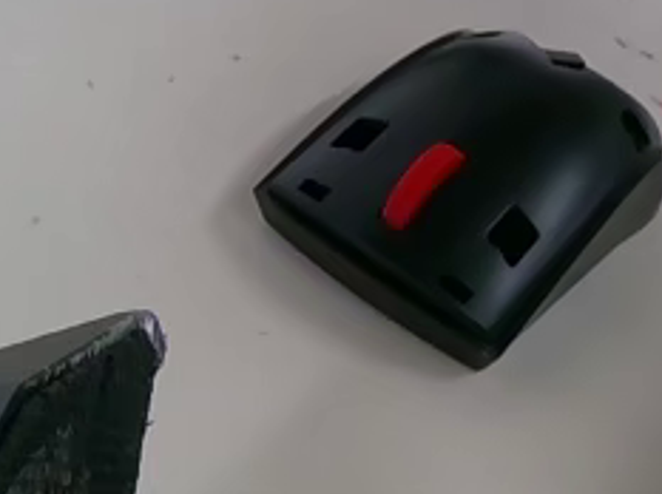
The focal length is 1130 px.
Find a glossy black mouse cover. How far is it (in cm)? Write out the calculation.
Pixel: (492, 166)
Endpoints: (379, 79), (568, 288)
Span in pixels = √((568 - 379)² + (288 - 79)²) = 282 px
True span ≈ 5.5 cm
Depth = focal length · true span / span in pixels = 1130 · 5.5 / 282 = 22.0 cm
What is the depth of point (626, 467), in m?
0.198
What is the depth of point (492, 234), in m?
0.201
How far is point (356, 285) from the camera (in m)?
0.206
